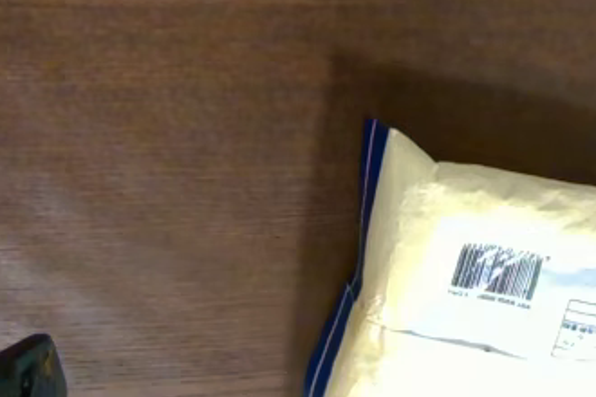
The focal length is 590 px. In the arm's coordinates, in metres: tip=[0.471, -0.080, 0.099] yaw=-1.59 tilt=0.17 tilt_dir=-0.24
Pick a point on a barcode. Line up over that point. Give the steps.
Barcode: pixel (495, 269)
Going straight down, the gripper lands at: (343, 164)
Gap right in the image ≈ 0.044 m
Gap up in the image ≈ -0.022 m
Image right, in the arm's axes = (cos(yaw), sin(yaw)) = (cos(-1.59), sin(-1.59)) = (-0.019, -1.000)
Image up, in the arm's axes = (-sin(yaw), cos(yaw)) = (1.000, -0.019)
Move = gap right · image right + gap up · image up = 0.044 · (-0.019, -1.000) + (-0.022) · (1.000, -0.019) = (-0.023, -0.044) m
New position = tip + move = (0.471, -0.080) + (-0.023, -0.044) = (0.448, -0.124) m
Distance to move = √((-0.023)² + (-0.044)²) = 0.050 m
Lined up before the move (within 0.02 m)? 0.050 ≥ 0.02, so no
